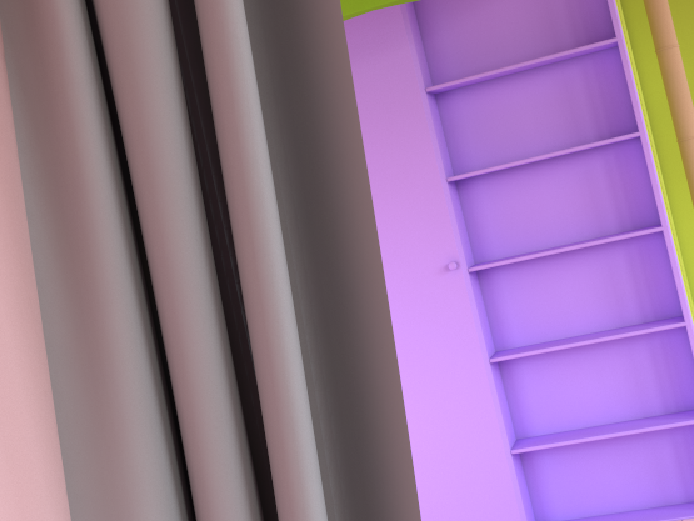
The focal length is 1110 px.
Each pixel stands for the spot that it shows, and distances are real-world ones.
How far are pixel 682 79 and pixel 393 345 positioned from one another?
5340 millimetres

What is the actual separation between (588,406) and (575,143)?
1357mm

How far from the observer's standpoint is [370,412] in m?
1.10

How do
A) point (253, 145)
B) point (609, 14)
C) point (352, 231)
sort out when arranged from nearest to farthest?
point (253, 145) < point (352, 231) < point (609, 14)

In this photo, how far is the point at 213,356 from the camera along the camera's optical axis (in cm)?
105

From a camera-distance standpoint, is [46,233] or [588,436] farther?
[588,436]

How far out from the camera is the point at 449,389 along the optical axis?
568 cm

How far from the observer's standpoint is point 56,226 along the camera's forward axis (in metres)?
1.10

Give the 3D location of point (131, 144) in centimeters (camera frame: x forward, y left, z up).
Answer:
(106, 21, 11)

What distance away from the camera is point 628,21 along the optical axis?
7.38 metres

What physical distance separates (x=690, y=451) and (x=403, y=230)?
182cm

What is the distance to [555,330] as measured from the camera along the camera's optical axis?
227 inches

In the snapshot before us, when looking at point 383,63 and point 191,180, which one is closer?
point 191,180

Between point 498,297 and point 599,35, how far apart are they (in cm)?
145

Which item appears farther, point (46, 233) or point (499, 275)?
point (499, 275)

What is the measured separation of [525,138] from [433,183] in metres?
0.55

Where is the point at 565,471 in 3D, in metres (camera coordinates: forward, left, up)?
(5.81, -1.13, -1.09)

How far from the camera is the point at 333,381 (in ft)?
3.79

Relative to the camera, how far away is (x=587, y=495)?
19.0ft

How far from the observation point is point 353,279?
1089 millimetres

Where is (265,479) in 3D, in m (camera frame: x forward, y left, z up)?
(1.22, 0.09, -0.24)

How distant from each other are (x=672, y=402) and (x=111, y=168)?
4985 millimetres

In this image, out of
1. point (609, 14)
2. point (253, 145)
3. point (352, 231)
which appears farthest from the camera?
point (609, 14)
